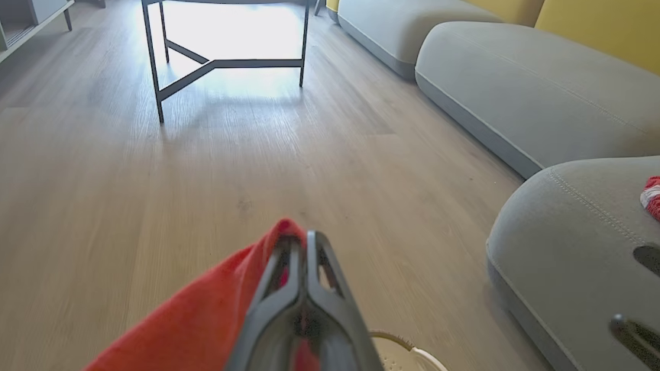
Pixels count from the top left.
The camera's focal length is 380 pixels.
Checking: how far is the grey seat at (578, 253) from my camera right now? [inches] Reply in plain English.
The distance between the lens and the grey seat at (578, 253) is 23.9 in.

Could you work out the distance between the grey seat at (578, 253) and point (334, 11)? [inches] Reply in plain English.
Taking depth into account, the grey seat at (578, 253) and point (334, 11) are 106.6 in apart.

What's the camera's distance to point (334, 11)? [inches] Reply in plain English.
The distance from the camera to point (334, 11) is 113.1 in.

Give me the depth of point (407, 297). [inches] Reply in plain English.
From where the picture was taken, point (407, 297) is about 33.0 in away.

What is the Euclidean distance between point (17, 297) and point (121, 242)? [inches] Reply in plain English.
Between point (17, 297) and point (121, 242), the distance is 8.9 in.

